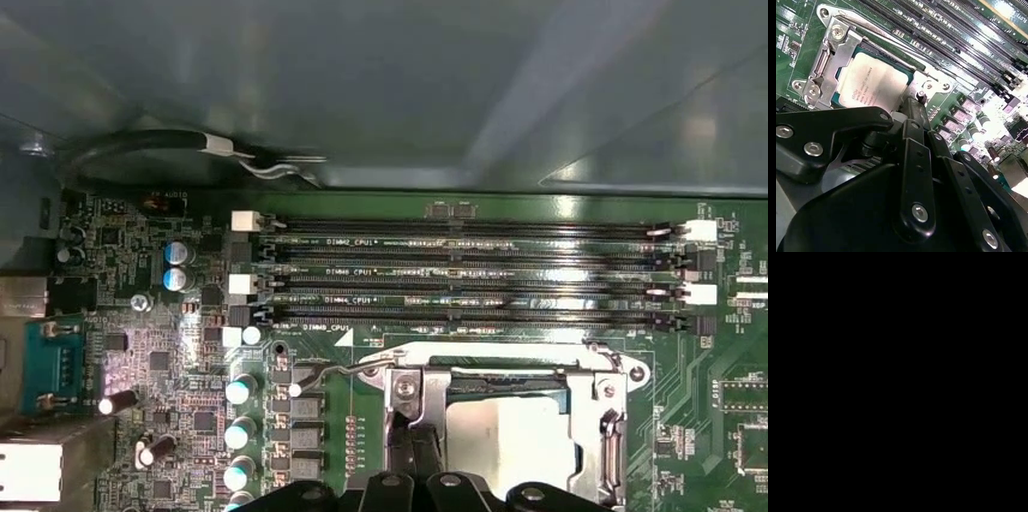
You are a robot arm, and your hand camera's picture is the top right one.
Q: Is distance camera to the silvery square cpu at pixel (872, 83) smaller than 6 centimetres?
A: no
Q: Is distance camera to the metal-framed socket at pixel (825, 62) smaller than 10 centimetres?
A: no
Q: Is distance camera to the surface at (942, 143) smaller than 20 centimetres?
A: yes
